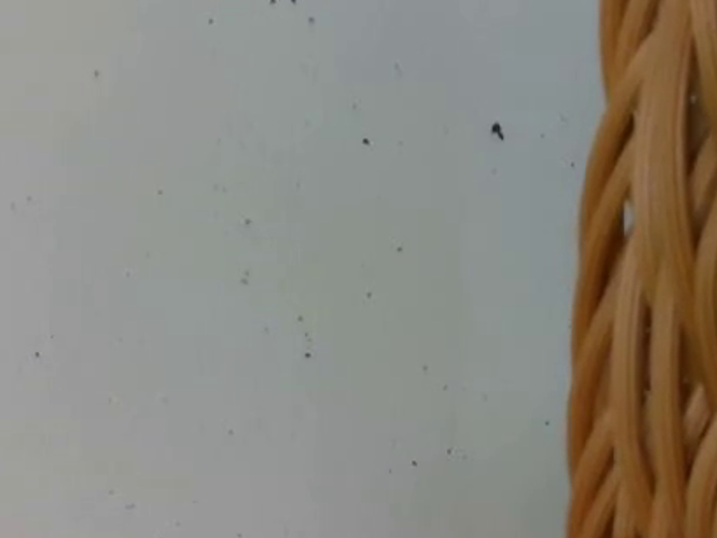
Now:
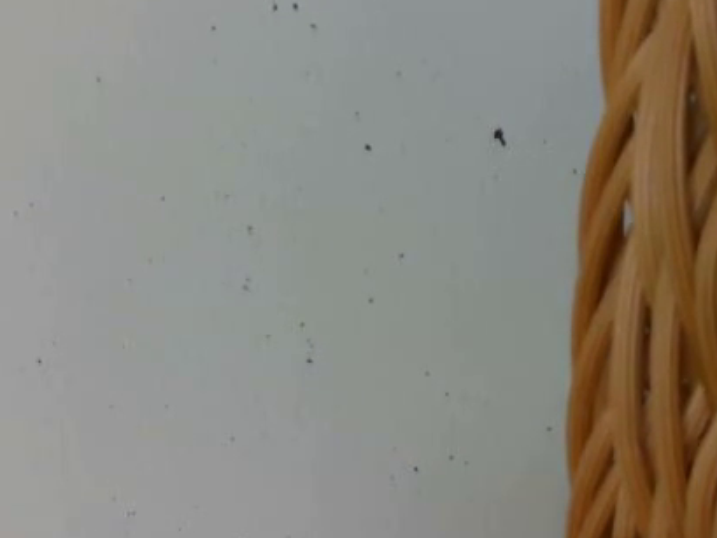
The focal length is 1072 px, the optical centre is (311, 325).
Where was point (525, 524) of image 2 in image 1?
[524, 521]
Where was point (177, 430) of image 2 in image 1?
[175, 425]
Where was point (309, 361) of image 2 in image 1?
[307, 357]
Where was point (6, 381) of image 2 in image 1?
[3, 375]
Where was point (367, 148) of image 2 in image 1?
[365, 142]
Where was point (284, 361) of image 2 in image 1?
[283, 357]
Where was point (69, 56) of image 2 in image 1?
[66, 51]
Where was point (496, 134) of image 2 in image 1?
[494, 128]
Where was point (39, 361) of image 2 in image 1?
[37, 356]
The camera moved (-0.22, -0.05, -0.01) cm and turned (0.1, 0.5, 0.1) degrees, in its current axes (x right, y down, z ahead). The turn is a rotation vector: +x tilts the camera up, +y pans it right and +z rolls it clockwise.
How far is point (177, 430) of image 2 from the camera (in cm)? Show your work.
In image 1: (175, 425)
Lens distortion: small
Without the rotation = (175, 425) rotated by (-0.1, -0.5, -0.1) degrees = (166, 427)
Disparity in x = 166 − 177 = -11 px
Pixels from centre = 166 − 311 = -145 px
Depth = (focal length × move right − pixels from centre × move ahead) / disparity = (1072 × (-0.22) − (-145) × (-0.01)) / (-11) = (-235.84 − 1.45) / (-11) = -237.29 / (-11) = 21.6 cm
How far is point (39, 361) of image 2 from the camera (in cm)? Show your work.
In image 1: (37, 356)
Lens distortion: small
Without the rotation = (37, 356) rotated by (-0.1, -0.5, -0.1) degrees = (27, 358)
Disparity in x = 27 − 39 = -12 px
Pixels from centre = 27 − 311 = -284 px
Depth = (focal length × move right − pixels from centre × move ahead) / disparity = (1072 × (-0.22) − (-284) × (-0.01)) / (-12) = (-235.84 − 2.84) / (-12) = -238.68 / (-12) = 19.9 cm
